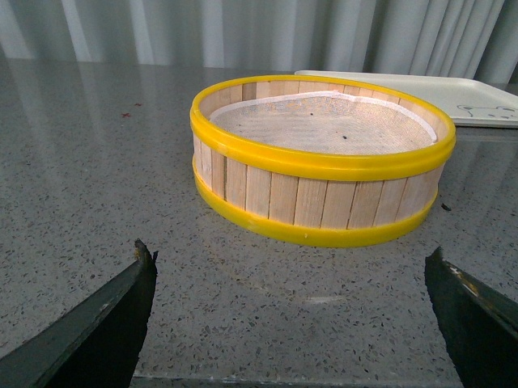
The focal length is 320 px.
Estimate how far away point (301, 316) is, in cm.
17.5
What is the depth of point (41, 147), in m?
0.336
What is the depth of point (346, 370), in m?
0.150
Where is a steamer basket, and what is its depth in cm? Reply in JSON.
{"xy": [299, 197], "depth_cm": 20.6}
